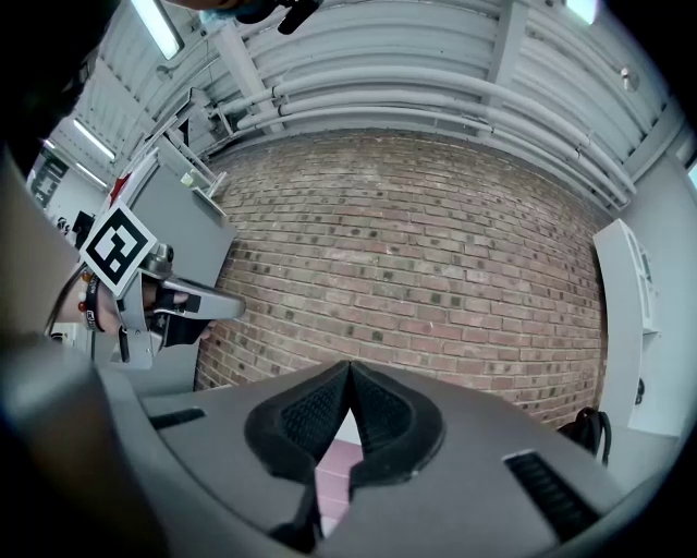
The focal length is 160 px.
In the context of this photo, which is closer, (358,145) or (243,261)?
(243,261)

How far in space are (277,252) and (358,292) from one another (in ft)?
1.467

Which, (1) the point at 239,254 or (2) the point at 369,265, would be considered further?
(1) the point at 239,254

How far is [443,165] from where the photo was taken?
77.8cm

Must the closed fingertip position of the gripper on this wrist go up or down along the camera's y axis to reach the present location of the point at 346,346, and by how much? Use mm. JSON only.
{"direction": "down", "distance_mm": 194}

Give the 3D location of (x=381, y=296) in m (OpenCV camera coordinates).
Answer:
(0.119, 0.066, 0.619)

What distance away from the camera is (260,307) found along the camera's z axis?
684 mm

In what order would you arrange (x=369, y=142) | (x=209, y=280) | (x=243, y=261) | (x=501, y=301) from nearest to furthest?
(x=501, y=301) → (x=209, y=280) → (x=243, y=261) → (x=369, y=142)

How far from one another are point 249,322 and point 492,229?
4.021 feet

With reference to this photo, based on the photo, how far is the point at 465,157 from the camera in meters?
0.782

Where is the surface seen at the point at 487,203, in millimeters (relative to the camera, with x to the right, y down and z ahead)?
(717, -402, 666)

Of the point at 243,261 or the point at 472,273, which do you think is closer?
the point at 472,273

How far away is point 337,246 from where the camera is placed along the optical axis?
2.332ft

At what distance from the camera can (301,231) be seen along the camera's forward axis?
0.767m

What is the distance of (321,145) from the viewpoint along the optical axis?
0.990 meters

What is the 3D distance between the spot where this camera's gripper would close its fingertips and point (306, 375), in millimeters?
28

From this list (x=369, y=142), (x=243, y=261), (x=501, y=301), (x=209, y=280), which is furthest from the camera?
(x=369, y=142)

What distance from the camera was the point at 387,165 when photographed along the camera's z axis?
32.57 inches

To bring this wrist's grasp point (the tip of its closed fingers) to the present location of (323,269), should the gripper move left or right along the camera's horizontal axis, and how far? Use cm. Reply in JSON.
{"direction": "left", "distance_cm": 10.6}

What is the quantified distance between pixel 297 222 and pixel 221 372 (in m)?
0.848

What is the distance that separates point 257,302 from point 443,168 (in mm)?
1229

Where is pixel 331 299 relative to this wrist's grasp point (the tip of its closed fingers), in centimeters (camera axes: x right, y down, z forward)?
(-6.9, 2.4, 54.0)

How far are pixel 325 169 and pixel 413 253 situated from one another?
741 mm

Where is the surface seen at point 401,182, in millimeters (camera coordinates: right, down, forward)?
(267, -514, 771)

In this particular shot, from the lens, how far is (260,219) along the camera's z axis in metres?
0.844

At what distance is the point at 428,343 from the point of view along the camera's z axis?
1.784 feet

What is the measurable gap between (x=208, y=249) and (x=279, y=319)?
47.5 centimetres
